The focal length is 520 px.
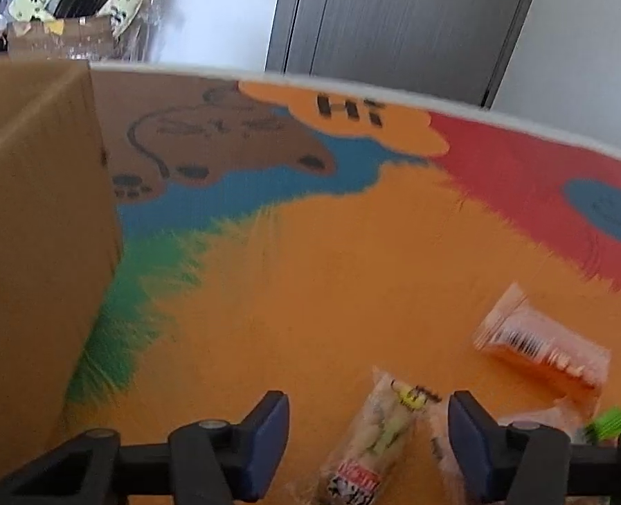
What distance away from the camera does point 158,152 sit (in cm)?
29.9

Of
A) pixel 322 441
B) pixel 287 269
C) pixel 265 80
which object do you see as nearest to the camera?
pixel 322 441

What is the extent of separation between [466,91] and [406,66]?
0.263 meters

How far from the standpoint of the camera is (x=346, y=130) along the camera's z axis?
358 mm

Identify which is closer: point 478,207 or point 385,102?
point 478,207

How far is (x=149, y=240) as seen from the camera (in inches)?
9.42

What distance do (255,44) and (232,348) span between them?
1.729 m

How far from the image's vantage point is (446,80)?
184.5 centimetres

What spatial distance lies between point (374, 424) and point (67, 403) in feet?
0.363

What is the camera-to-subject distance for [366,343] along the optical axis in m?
0.212

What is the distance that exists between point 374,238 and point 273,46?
5.414 feet

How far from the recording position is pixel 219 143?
0.316m

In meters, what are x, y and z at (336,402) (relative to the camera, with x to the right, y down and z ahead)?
(0.009, 0.056, 0.188)

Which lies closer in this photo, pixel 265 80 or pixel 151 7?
pixel 265 80

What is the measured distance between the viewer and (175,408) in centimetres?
17.5

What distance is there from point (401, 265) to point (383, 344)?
0.054 metres

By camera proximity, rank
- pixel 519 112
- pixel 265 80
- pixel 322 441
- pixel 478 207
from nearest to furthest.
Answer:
1. pixel 322 441
2. pixel 478 207
3. pixel 265 80
4. pixel 519 112

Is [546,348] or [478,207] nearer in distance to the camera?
[546,348]

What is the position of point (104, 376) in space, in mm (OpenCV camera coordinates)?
(-78, 45, 179)

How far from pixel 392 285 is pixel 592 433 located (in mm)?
114

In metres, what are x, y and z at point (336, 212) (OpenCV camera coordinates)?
(0.014, -0.022, 0.280)

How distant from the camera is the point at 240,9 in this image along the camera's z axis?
1.638 metres

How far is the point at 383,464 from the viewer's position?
0.154 metres
